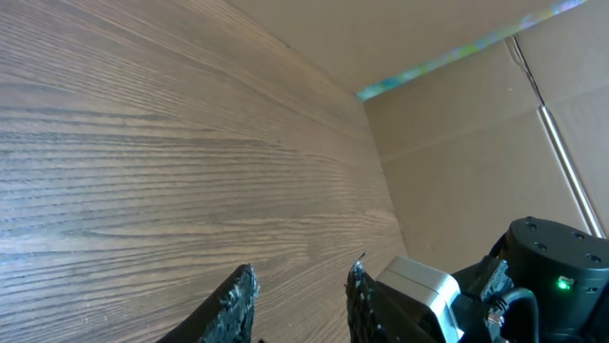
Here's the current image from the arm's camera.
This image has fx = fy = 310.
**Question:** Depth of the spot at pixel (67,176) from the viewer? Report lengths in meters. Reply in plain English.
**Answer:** From the lens, the spot at pixel (67,176) is about 0.239m away.

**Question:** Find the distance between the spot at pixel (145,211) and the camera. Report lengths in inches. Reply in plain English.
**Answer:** In this image, the depth of the spot at pixel (145,211) is roughly 11.2in.

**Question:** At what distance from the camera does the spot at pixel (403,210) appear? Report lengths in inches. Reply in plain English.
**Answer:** The spot at pixel (403,210) lies at roughly 37.3in from the camera.

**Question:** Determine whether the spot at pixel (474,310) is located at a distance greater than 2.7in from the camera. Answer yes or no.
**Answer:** Yes.

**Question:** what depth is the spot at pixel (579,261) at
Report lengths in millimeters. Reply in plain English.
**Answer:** The range from the camera to the spot at pixel (579,261) is 183mm.

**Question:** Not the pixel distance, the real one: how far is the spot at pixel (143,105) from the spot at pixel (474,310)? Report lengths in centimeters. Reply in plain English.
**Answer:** The spot at pixel (143,105) and the spot at pixel (474,310) sit about 33.2cm from each other.

